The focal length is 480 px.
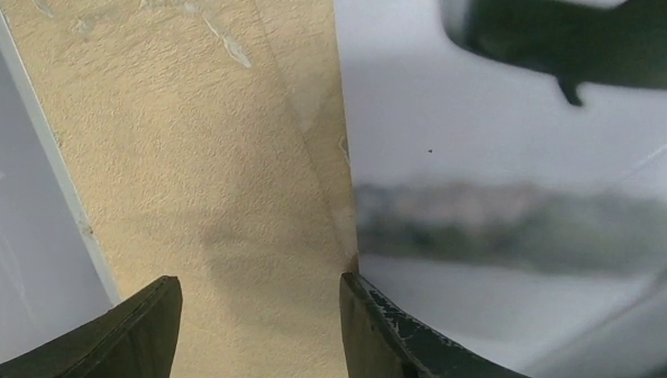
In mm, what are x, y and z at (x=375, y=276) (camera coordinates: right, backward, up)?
(12, -144, -26)

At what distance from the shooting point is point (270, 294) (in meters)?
0.16

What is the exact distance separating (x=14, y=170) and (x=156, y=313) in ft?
0.45

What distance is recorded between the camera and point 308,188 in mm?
140

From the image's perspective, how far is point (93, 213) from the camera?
0.17m

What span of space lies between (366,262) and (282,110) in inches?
1.98

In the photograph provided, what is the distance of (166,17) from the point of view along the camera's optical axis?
0.13 meters

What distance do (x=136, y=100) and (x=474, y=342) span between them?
4.87 inches

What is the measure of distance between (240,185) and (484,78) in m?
0.07

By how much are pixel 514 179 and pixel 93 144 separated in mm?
129

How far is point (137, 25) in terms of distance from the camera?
0.13 metres

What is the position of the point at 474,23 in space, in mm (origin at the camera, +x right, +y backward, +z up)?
(30, -108, 36)

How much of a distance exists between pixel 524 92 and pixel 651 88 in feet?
0.08

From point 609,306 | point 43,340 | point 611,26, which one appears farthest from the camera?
point 43,340

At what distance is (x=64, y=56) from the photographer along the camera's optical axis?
143 millimetres

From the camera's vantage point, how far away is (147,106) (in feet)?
0.47

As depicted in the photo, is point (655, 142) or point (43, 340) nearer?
point (655, 142)

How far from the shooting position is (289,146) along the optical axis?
0.447 ft

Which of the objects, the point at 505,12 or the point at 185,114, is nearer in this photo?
the point at 505,12

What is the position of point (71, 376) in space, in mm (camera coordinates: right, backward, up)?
(-40, -69, -28)

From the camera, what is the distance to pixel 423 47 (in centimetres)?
11.3

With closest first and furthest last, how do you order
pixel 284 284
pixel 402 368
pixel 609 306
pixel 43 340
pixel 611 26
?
1. pixel 402 368
2. pixel 611 26
3. pixel 609 306
4. pixel 284 284
5. pixel 43 340

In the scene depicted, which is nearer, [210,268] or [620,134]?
[620,134]
